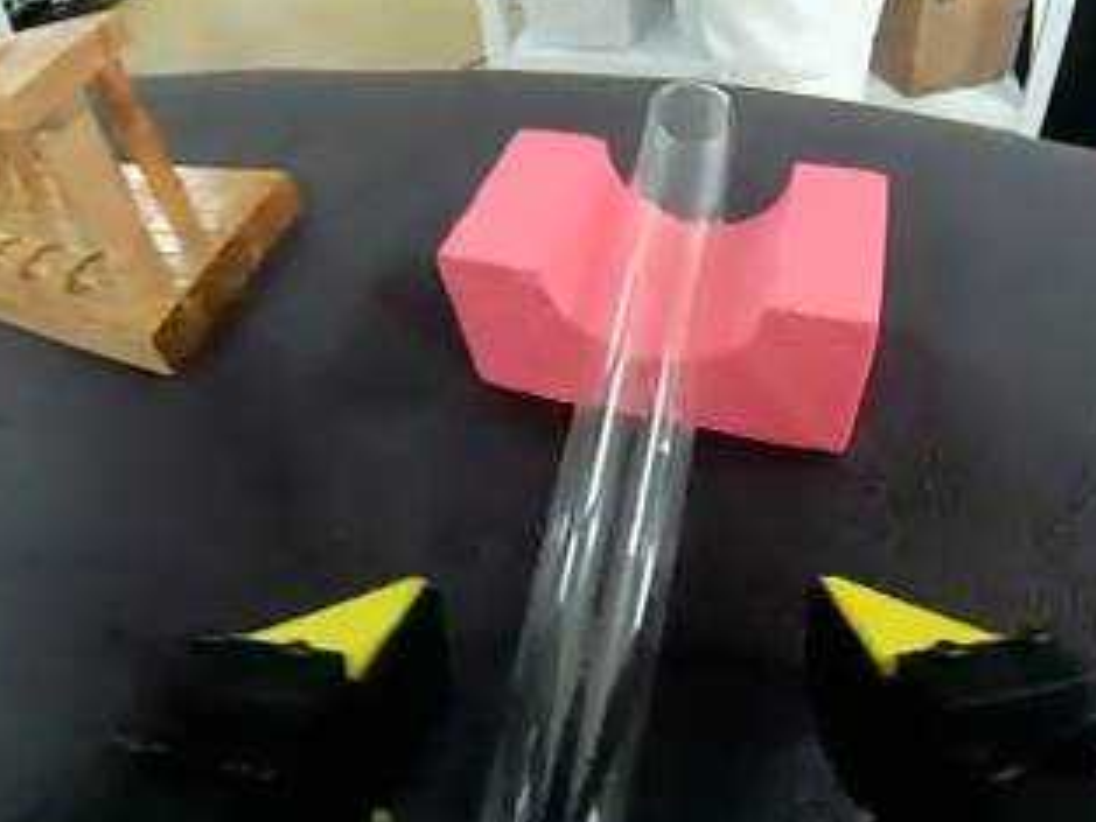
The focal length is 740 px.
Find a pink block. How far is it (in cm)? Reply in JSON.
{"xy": [796, 334], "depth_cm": 12.3}
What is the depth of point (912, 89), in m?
1.34
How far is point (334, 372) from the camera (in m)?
0.16
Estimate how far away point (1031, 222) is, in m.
0.19
